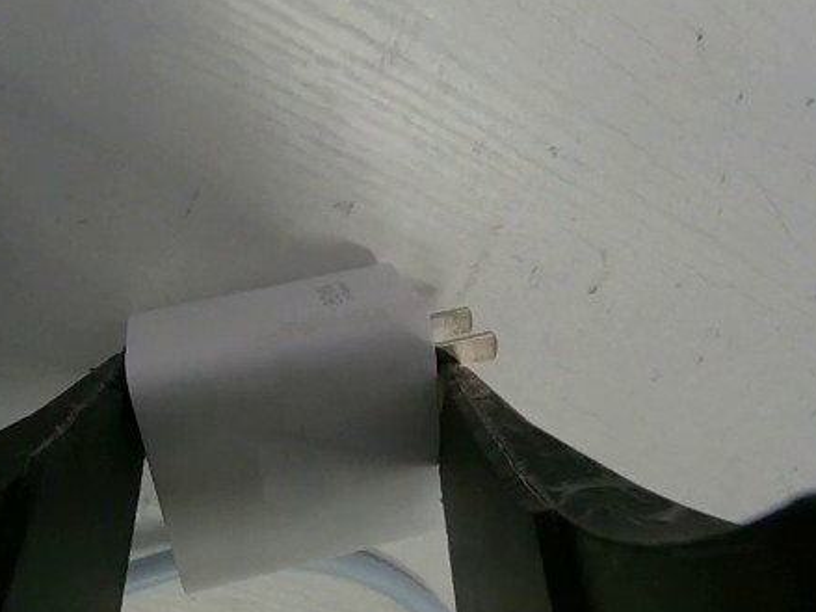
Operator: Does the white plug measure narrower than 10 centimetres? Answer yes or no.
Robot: Yes.
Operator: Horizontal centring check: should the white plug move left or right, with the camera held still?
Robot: Right.
